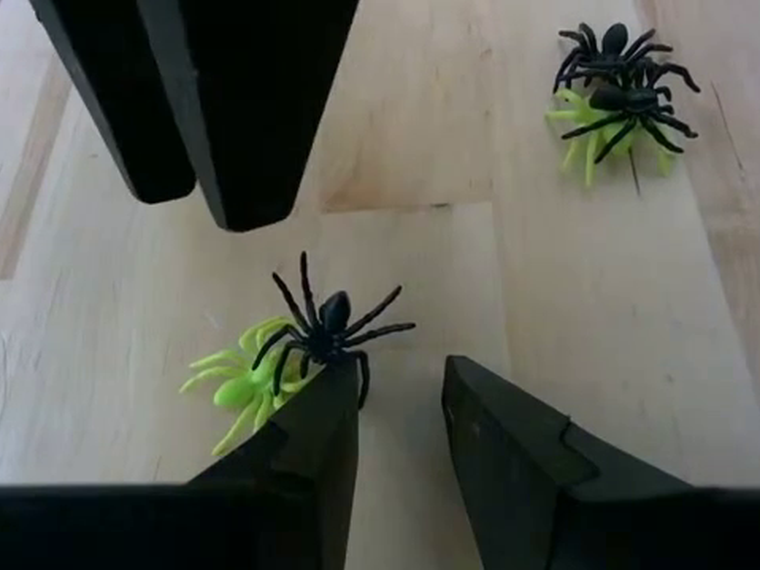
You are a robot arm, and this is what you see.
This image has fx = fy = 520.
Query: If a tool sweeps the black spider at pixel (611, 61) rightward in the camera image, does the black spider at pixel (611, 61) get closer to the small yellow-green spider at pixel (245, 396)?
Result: No
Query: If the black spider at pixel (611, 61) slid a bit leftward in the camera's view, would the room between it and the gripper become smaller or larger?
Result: Smaller
